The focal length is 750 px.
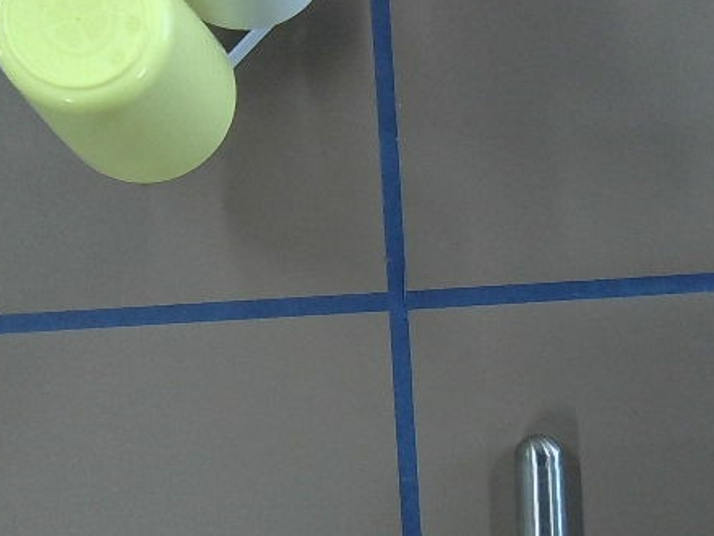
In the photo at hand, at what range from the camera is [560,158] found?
0.39 m

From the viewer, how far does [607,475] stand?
0.38 metres

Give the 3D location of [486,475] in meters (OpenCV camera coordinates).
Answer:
(0.067, 0.107, 0.383)

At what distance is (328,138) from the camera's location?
395 millimetres

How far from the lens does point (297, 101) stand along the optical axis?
397 millimetres

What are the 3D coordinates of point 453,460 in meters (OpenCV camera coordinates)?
(0.050, 0.100, 0.385)

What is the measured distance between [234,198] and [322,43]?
0.09 meters

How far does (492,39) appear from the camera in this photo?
0.39 meters

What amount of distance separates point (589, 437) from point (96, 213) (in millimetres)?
281

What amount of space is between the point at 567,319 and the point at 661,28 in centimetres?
15.7

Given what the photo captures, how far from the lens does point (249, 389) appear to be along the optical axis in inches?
15.44

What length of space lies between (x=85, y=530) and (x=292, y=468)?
0.11 m

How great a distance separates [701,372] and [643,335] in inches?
1.41

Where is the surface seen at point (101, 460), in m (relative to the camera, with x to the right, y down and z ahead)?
(-0.133, 0.100, 0.395)

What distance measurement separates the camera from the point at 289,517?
0.39 metres

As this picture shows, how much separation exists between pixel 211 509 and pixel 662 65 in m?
0.33

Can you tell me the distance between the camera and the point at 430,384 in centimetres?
38.7

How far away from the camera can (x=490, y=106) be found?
39.1cm
